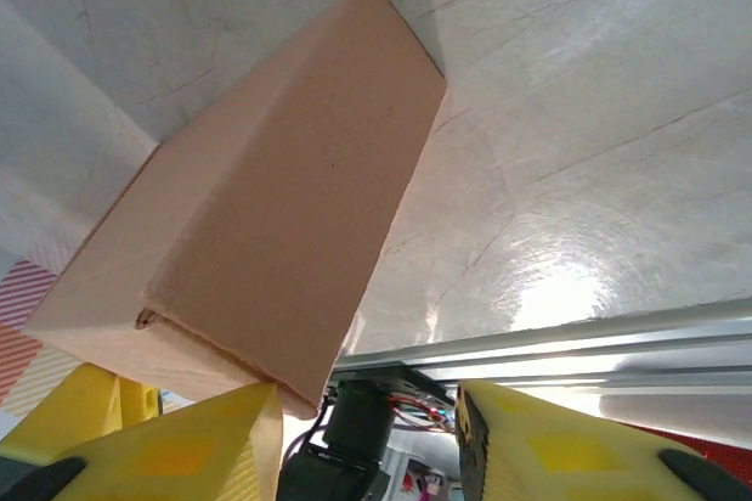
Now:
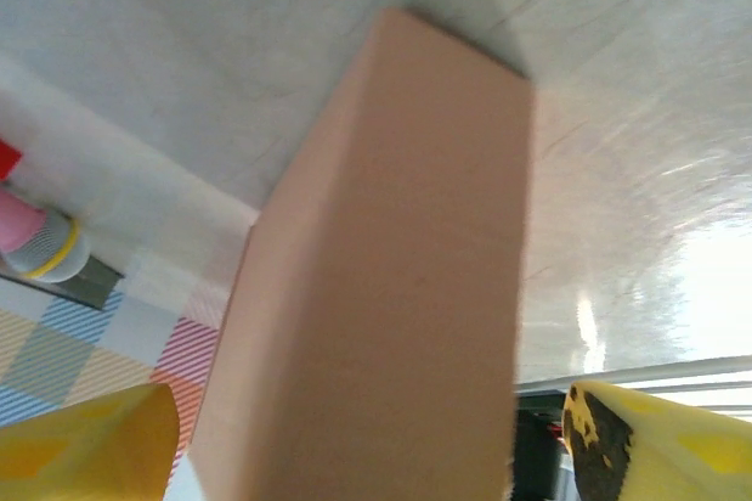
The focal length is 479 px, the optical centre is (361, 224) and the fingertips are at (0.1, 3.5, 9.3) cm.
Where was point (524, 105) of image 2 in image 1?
[431, 84]
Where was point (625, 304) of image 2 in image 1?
[470, 275]
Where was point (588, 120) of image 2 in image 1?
[473, 107]
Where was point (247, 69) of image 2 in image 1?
out of view
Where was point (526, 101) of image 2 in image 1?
[433, 82]
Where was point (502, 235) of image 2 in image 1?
[402, 170]
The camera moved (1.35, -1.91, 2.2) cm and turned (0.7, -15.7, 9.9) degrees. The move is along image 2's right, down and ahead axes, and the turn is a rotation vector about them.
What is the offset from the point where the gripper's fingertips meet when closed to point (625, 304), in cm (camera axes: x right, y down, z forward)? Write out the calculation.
In image 1: (470, 275)
Lens distortion: small
Corrected for the turn = (470, 275) rotated by (-0.7, 15.7, -9.9) degrees = (630, 253)
Disparity in y = 253 - 304 = -51 px
Pixels from centre = 253 - 224 = 29 px
Depth = (focal length * move down - pixels from centre * move ahead) / disparity = (479 * (-1.91) - 29 * 2.2) / (-51) = (-914.89 - 63.8) / (-51) = -978.69 / (-51) = 19.2 cm
Right of the camera ≈ 10.7 cm
Down from the camera ≈ 3.3 cm
Offset = (right, down, depth) - fingertips = (10.7, 3.3, 19.2) - (0.1, 3.5, 9.3) = (10.6, -0.2, 9.9) cm
Between the fingers? no
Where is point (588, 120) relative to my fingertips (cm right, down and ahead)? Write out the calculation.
In image 1: (473, 107)
Lens distortion: small
Corrected for the turn = (473, 107) rotated by (-0.7, 15.7, -9.9) degrees = (599, 70)
Disparity in y = 70 - 120 = -50 px
Pixels from centre = 70 - 224 = -154 px
Depth = (focal length * move down - pixels from centre * move ahead) / disparity = (479 * (-1.91) - (-154) * 2.2) / (-50) = (-914.89 - (-338.8)) / (-50) = -576.09 / (-50) = 11.5 cm
Right of the camera = (x - centre x) * depth / focal length = (588 - 361) * 11.5 / 479 = 5.4 cm
Down from the camera = (y - centre y) * depth / focal length = (120 - 224) * 11.5 / 479 = -2.5 cm
Offset = (right, down, depth) - fingertips = (5.4, -2.5, 11.5) - (0.1, 3.5, 9.3) = (5.3, -6.0, 2.2) cm
Between the fingers? no
